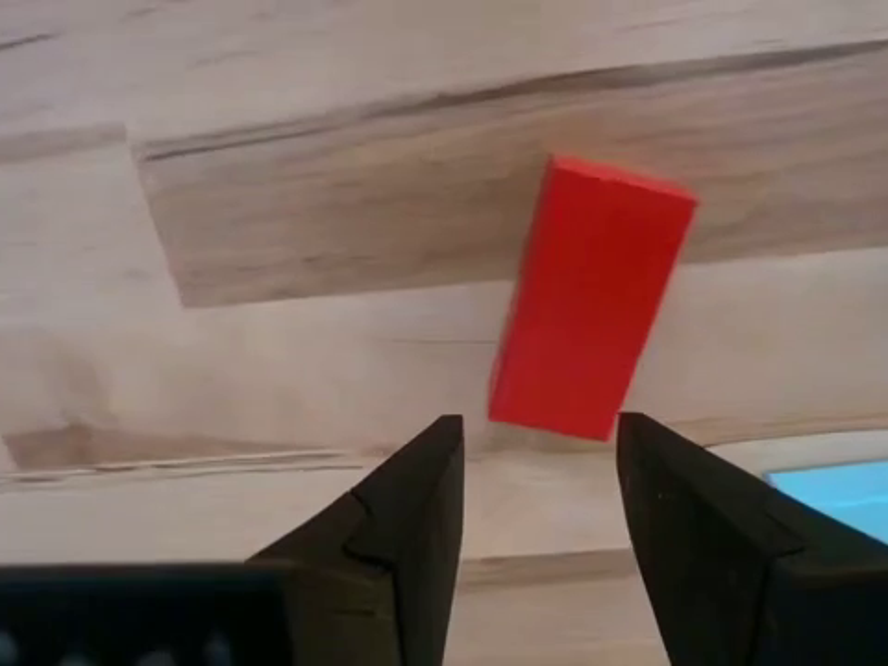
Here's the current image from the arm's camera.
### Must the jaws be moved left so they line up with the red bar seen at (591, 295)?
No

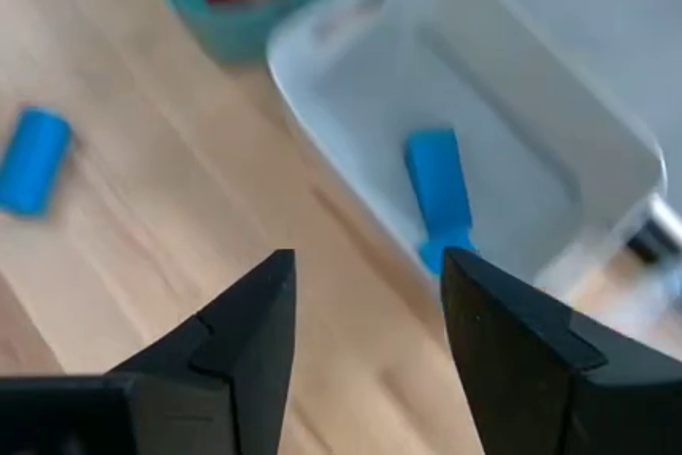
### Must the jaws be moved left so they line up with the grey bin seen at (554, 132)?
No

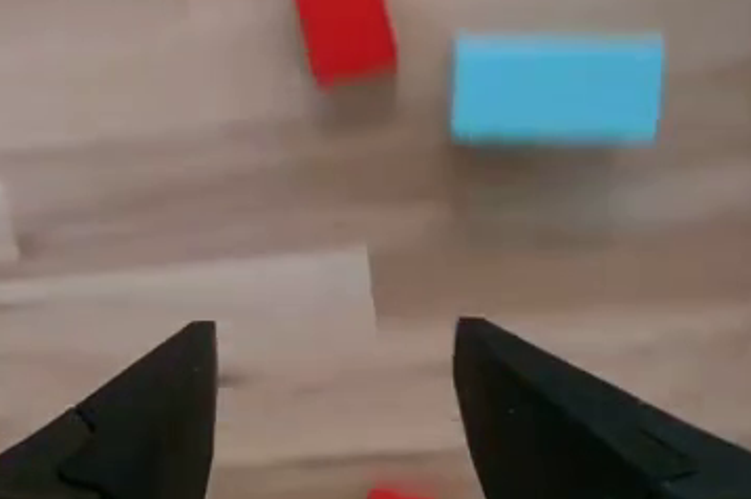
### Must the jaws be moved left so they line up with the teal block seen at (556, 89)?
No

